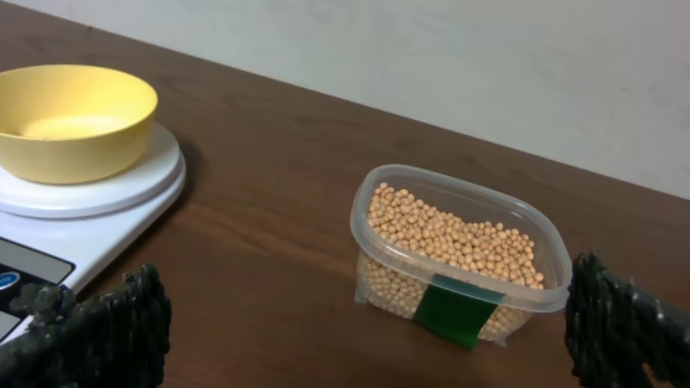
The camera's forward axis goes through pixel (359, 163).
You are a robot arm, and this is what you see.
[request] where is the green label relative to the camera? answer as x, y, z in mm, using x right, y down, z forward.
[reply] [64, 104, 276]
